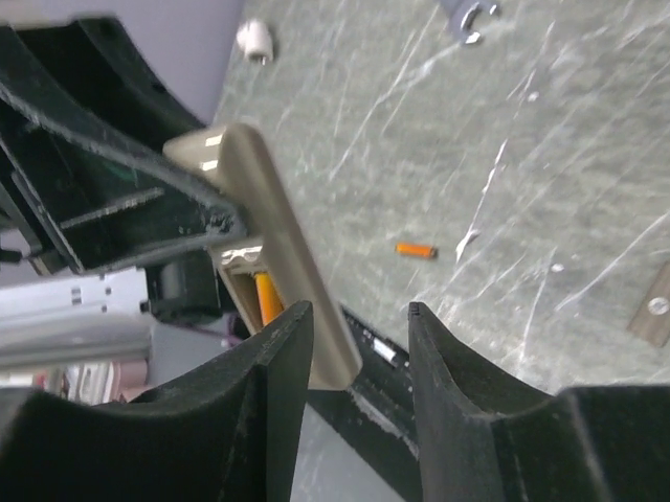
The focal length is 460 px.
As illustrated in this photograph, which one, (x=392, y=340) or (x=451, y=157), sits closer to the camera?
(x=451, y=157)

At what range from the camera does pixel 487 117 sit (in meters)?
0.39

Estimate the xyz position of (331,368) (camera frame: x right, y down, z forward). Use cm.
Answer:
(-0.1, 5.5, 21.3)

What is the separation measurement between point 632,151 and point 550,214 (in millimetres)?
72

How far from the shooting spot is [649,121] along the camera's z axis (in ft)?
0.97

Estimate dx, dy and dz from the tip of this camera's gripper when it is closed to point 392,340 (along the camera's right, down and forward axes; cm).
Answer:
(5.0, 7.2, 30.3)

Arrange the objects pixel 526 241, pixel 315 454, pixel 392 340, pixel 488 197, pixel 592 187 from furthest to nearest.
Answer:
pixel 315 454 → pixel 392 340 → pixel 488 197 → pixel 526 241 → pixel 592 187

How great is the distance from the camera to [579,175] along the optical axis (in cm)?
32.9

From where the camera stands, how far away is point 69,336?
2.503ft

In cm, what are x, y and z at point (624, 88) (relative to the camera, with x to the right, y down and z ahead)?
(21.0, -11.8, 31.0)

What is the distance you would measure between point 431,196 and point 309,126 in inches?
8.36

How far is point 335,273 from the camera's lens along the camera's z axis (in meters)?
0.52

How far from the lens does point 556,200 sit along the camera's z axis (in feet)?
1.12

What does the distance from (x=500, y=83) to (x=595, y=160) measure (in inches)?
4.34

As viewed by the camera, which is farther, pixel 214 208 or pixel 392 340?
pixel 392 340

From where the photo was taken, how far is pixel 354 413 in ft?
1.57

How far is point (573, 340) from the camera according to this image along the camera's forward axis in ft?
1.07

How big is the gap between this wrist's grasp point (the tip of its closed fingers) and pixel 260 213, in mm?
59

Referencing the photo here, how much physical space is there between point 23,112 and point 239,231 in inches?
3.45

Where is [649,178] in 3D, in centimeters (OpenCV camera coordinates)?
(21.8, -5.0, 29.5)

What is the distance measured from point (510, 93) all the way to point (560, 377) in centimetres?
23.6

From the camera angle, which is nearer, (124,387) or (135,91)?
(135,91)

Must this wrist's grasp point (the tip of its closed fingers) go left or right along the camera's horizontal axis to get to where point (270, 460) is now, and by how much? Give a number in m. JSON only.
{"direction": "left", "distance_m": 0.021}

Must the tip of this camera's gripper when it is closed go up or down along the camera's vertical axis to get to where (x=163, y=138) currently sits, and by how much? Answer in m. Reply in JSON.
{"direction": "up", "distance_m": 0.068}

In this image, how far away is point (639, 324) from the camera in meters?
0.29

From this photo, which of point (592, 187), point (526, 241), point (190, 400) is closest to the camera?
point (190, 400)

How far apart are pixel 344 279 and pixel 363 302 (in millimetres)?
37
